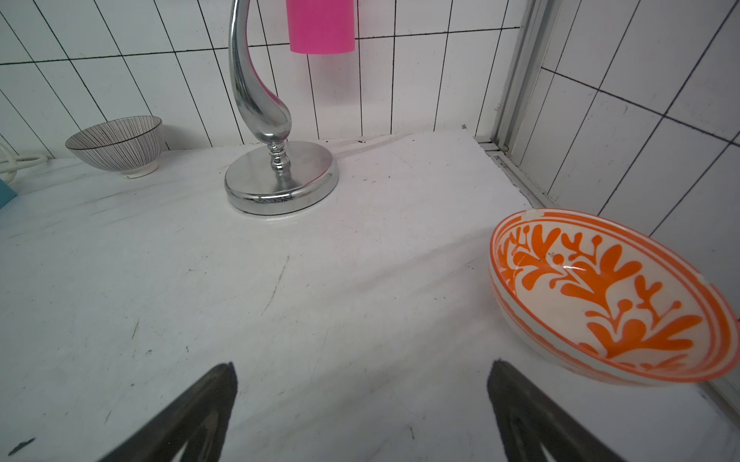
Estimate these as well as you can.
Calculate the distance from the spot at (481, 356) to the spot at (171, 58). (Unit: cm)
Straight-line distance, the spot at (481, 356) to the spot at (171, 58): 51.9 cm.
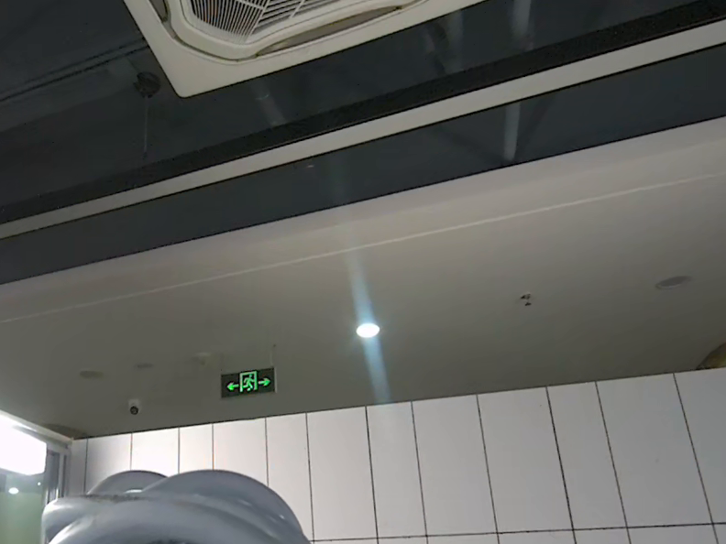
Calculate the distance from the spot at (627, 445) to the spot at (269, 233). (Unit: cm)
Straight-line distance, the spot at (627, 445) to the spot at (269, 233): 182.8 cm.
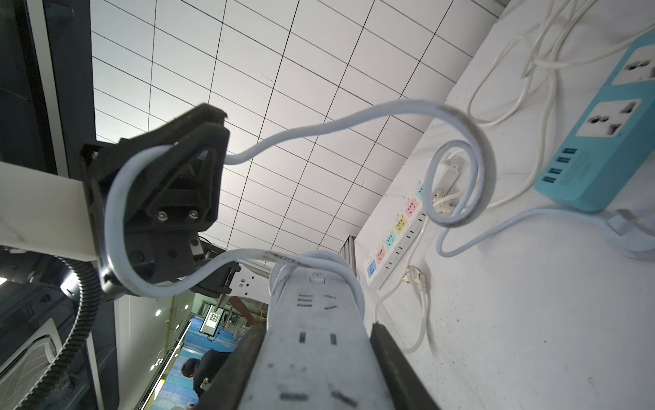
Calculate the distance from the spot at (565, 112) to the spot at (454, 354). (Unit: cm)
Straight-line distance, the spot at (565, 112) to the spot at (454, 354): 32.5 cm.
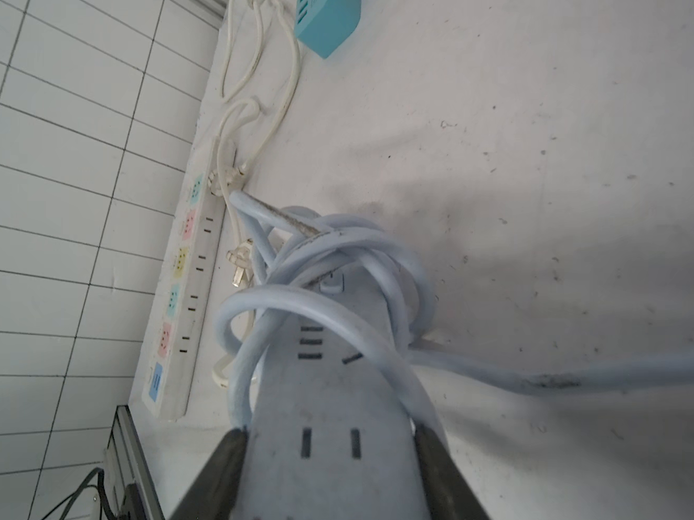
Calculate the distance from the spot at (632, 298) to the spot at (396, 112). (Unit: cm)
Straight-line distance, the spot at (632, 298) to the spot at (396, 112): 15.0 cm.
